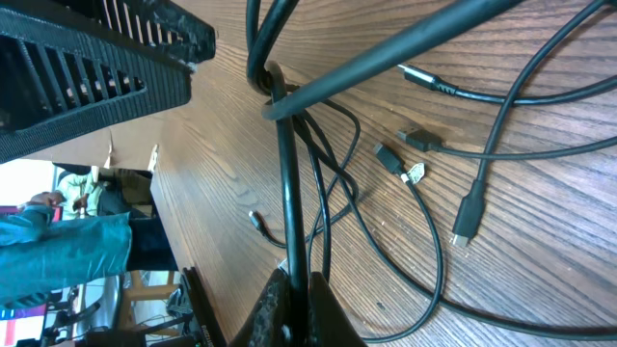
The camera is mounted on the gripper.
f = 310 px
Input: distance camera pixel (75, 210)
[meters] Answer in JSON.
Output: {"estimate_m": 3.407}
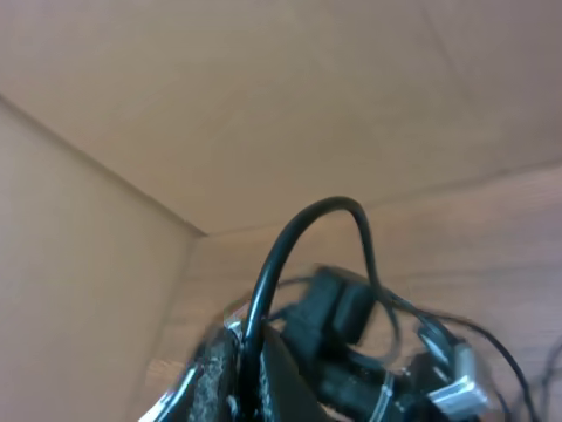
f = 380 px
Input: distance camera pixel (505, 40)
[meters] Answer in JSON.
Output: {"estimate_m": 0.457}
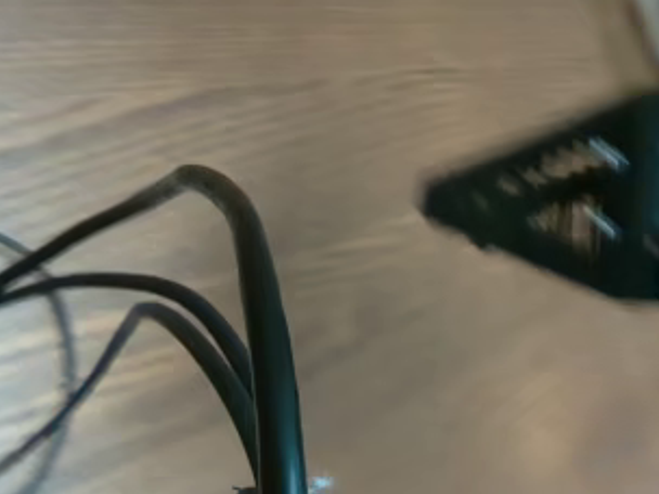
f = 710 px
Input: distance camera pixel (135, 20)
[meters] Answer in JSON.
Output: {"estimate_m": 0.440}
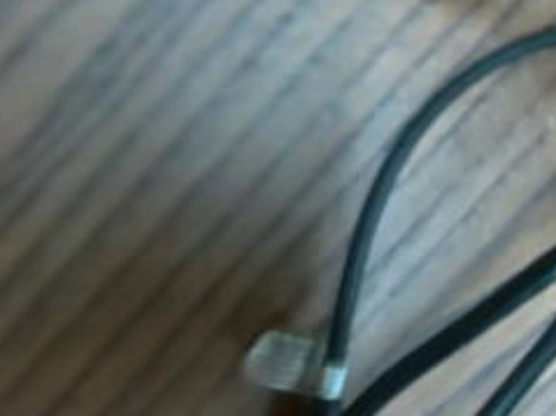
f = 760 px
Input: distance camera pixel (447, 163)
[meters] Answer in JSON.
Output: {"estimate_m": 0.148}
